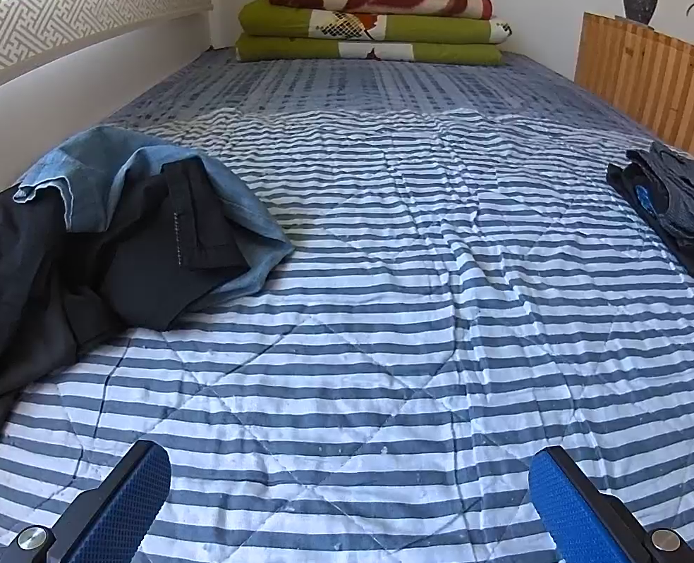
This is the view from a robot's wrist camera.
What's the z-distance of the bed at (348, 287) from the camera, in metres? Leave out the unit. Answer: 0.387
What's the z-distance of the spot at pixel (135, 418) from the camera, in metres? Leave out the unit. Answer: 0.280
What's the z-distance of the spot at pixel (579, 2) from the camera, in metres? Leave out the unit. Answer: 1.503
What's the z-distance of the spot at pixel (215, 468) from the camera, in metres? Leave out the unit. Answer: 0.255
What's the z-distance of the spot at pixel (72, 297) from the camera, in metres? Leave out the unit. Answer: 0.318
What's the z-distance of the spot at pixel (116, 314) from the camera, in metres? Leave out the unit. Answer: 0.336
